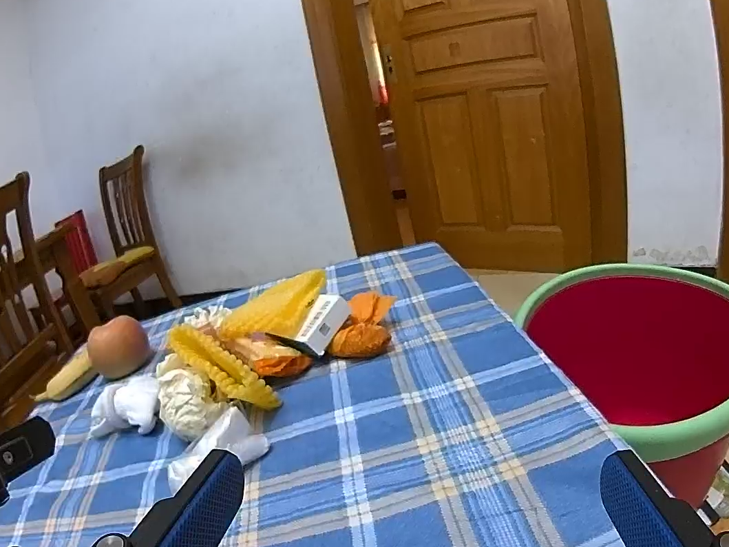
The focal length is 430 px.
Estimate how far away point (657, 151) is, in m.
1.126
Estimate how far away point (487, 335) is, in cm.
34.5
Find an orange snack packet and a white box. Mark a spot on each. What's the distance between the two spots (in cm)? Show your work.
Orange snack packet: at (364, 335), depth: about 33.5 cm
White box: at (330, 311), depth: about 33.6 cm
Offset in the image plane: about 3.4 cm
Depth offset = 33.6 - 33.5 = 0.1 cm
Straight-line distance = sqrt(offset in the image plane^2 + depth offset^2) = sqrt(3.4^2 + 0.1^2) = 3.4 cm
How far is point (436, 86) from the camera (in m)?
1.488
